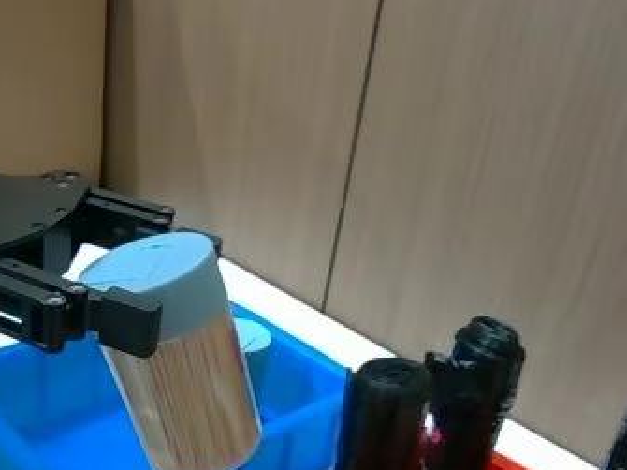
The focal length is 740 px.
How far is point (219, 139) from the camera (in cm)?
83.0
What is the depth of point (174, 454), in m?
0.265
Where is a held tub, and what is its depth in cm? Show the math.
Position in the image: (182, 352)
Opposite edges: (117, 377), (239, 340)
Apparent size = √((239 - 117)² + (377 - 340)²) = 127 px
True size ≈ 4.5 cm
Distance = focal length × true size / apparent size = 740 × 4.5 / 127 = 26.2 cm
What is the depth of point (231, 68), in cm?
79.0
